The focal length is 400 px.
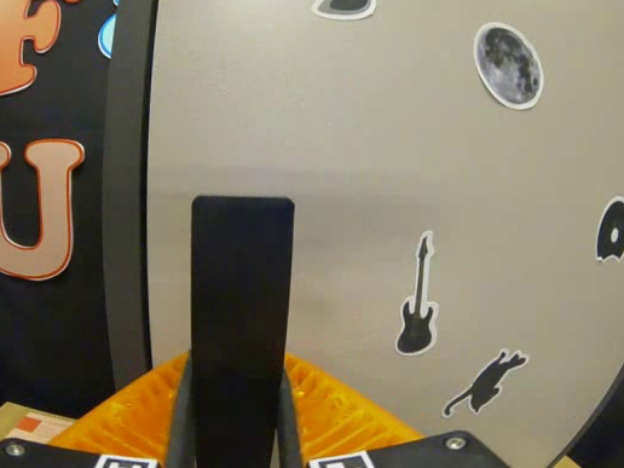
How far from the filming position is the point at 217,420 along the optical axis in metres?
0.122

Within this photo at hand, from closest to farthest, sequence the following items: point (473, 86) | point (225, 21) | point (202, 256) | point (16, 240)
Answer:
point (202, 256)
point (225, 21)
point (473, 86)
point (16, 240)

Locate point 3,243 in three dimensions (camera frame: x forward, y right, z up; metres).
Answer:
(0.595, -0.585, -0.040)

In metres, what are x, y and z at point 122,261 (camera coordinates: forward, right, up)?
(0.149, -0.077, -0.015)

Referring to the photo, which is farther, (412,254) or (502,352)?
(502,352)

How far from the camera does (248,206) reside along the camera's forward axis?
0.114 meters

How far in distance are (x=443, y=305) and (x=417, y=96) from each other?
106 millimetres

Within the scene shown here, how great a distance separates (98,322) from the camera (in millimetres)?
651

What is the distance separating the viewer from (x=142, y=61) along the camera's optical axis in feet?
0.439

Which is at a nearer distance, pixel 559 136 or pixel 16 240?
pixel 559 136

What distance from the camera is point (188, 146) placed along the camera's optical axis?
5.62 inches

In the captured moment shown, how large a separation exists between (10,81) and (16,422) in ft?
2.654

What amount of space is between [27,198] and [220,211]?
0.688 metres

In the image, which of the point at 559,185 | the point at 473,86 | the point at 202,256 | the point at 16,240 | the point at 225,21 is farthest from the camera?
the point at 16,240

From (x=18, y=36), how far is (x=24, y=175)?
342 millimetres

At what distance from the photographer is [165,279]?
0.151m

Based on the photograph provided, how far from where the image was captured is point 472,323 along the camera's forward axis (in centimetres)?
18.2

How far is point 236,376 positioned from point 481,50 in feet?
0.606

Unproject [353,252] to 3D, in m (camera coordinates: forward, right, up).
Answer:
(0.162, 0.017, -0.009)

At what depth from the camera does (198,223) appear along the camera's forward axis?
4.43 inches

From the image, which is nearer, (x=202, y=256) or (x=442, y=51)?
(x=202, y=256)

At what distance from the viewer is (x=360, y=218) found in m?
0.159
